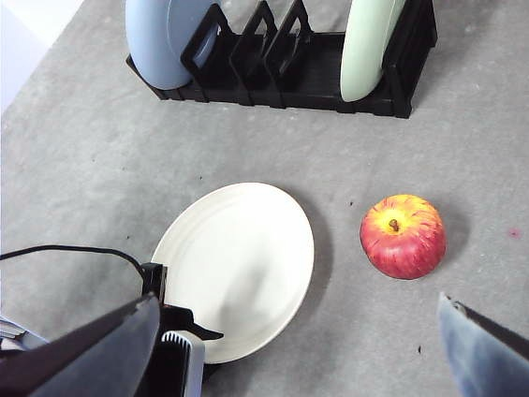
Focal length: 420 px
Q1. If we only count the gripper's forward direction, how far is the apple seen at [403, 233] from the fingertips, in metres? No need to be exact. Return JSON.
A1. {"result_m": 0.21}

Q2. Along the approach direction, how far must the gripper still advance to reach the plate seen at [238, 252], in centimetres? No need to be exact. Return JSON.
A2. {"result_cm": 32}

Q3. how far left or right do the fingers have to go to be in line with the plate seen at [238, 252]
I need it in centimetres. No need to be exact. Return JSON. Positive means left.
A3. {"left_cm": 8}

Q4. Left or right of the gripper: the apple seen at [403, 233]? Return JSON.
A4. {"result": "right"}

